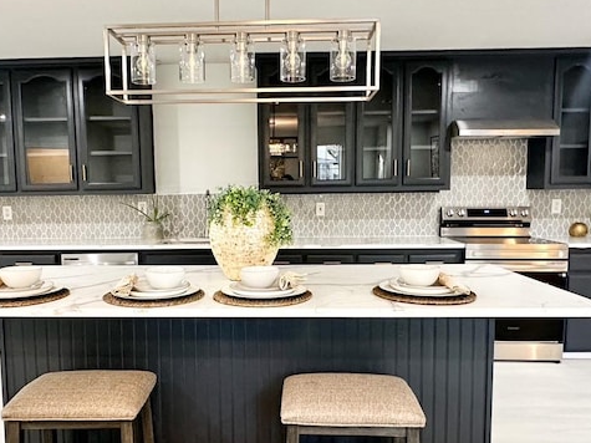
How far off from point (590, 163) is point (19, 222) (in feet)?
16.1

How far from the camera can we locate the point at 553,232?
4538 mm

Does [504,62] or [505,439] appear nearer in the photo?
[505,439]

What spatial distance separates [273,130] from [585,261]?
8.53ft

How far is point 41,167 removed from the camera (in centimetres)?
412

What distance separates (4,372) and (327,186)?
2.77 metres

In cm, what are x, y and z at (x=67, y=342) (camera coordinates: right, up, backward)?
(-95, -50, -202)

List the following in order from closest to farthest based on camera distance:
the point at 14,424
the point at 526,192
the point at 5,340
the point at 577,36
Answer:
the point at 14,424 < the point at 5,340 < the point at 577,36 < the point at 526,192

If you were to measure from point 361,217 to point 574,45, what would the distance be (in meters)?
2.07

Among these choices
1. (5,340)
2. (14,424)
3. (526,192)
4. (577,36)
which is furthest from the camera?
(526,192)

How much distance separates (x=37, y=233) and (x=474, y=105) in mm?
3931

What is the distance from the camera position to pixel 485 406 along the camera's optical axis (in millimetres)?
2057

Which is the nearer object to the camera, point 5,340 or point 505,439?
point 5,340

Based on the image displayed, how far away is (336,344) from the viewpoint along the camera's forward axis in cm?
202

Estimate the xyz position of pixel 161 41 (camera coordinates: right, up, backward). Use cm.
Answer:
(-52, 69, -191)

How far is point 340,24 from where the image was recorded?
1.81 metres

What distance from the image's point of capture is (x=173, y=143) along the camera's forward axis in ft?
14.6

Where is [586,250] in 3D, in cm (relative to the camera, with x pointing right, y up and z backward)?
(219, -22, -396)

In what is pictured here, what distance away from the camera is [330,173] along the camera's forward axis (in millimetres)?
4184

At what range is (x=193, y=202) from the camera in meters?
4.50

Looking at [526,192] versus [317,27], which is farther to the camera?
[526,192]

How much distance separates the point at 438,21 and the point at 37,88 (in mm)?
3153

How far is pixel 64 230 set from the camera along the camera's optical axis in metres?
4.45
